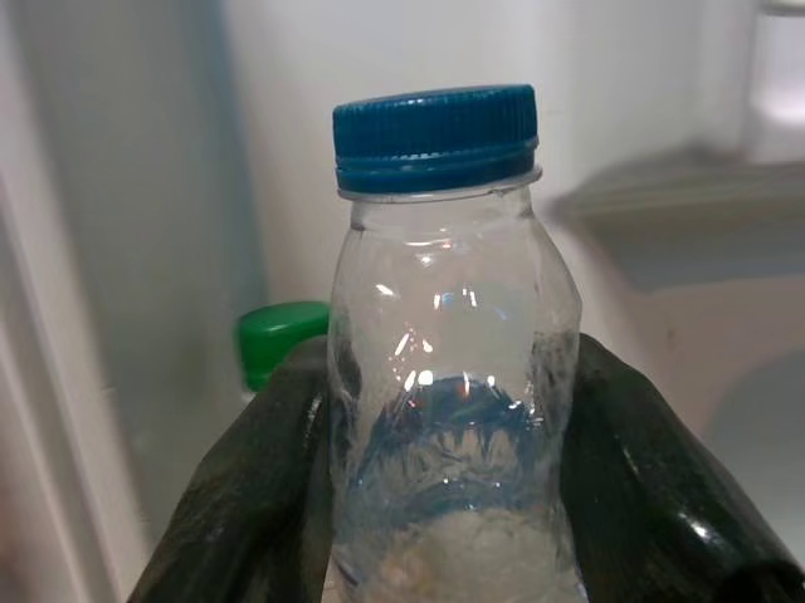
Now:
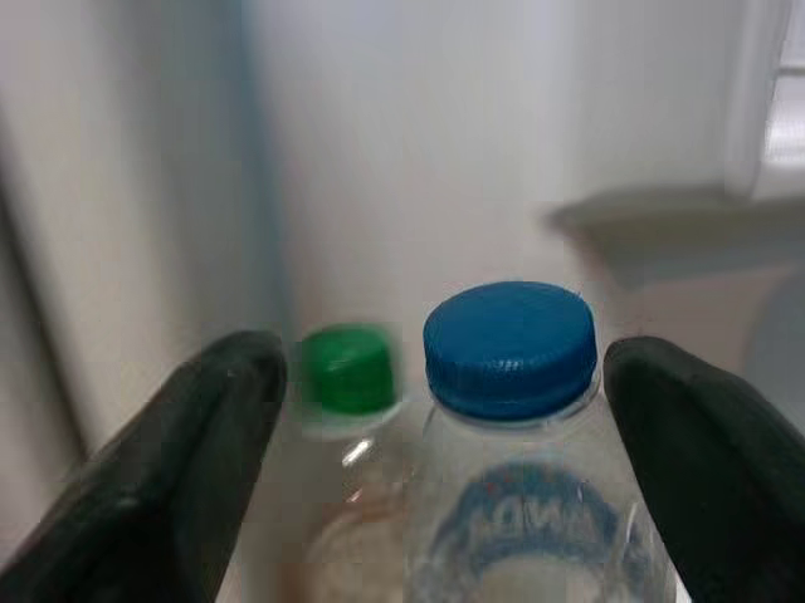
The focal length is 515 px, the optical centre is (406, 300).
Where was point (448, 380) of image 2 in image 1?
on the gripper
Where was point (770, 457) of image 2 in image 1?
on the gripper
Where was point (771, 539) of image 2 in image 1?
on the gripper
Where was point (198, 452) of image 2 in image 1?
on the gripper
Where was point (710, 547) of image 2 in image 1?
on the gripper
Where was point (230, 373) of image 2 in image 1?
on the gripper
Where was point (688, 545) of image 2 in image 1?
on the gripper
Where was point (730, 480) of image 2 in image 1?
on the gripper
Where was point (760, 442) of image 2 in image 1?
on the gripper
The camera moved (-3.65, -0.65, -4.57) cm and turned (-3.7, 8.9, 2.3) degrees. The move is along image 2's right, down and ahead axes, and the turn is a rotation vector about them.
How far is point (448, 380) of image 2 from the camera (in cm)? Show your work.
Match in image 1: it moves with the camera, so can't triangulate
Depth ≈ 7.2 cm
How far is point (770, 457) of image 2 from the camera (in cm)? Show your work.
Match in image 1: it moves with the camera, so can't triangulate
Depth ≈ 5.8 cm
